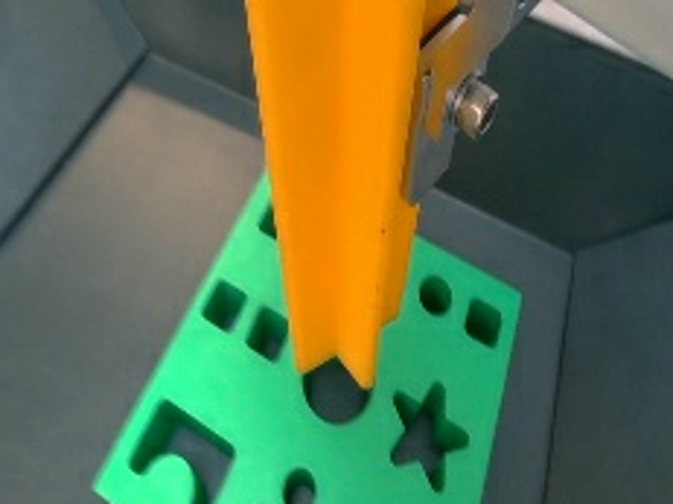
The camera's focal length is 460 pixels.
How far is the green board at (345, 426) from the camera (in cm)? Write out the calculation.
Real size ≈ 22.8 cm
Endpoints: (176, 336), (479, 497)
Size in the image = sqrt((479 - 176)^2 + (497 - 336)^2) = 343 px
Distance = focal length * real size / size in the image = 460 * 22.8 / 343 = 30.6 cm
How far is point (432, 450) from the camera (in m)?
0.353
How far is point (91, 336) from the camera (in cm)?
38.1
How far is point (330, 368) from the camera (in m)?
0.373
